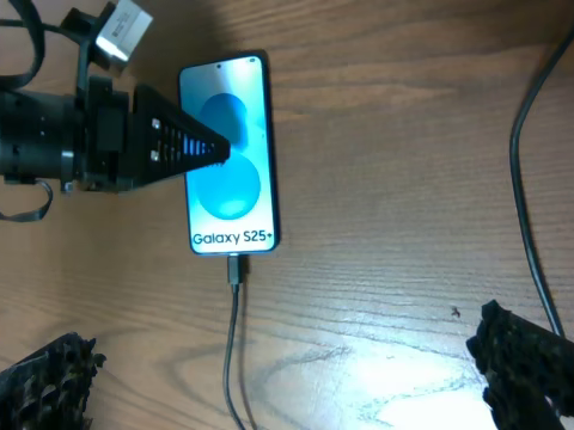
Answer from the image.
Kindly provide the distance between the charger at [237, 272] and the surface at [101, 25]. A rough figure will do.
My estimate is 20 centimetres.
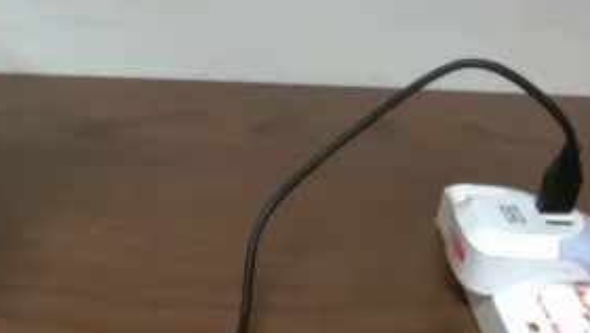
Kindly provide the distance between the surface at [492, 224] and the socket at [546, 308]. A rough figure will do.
My estimate is 5 centimetres.
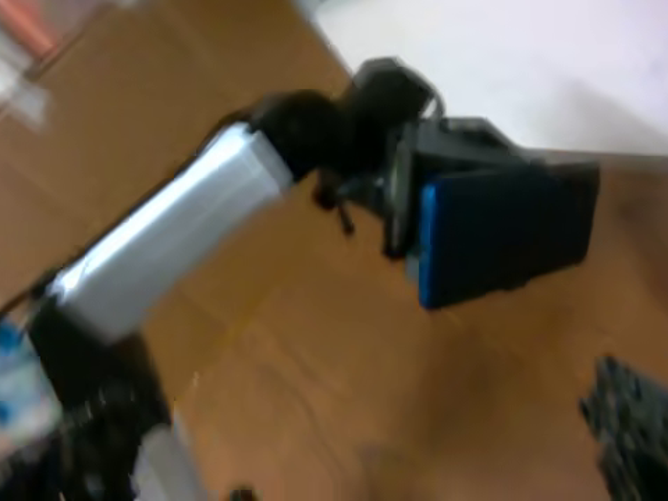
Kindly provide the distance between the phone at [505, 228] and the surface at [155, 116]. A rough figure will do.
My estimate is 74 centimetres.
